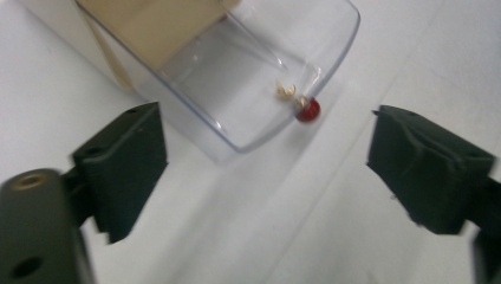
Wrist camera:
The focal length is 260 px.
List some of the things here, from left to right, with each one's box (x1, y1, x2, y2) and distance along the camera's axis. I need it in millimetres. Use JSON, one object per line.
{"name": "brown cardboard piece", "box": [77, 0, 239, 70], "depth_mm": 189}
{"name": "clear plastic container", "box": [79, 0, 359, 156], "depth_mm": 203}
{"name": "small gold object", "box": [276, 82, 297, 99], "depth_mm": 200}
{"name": "red ball", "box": [295, 98, 321, 123], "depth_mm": 162}

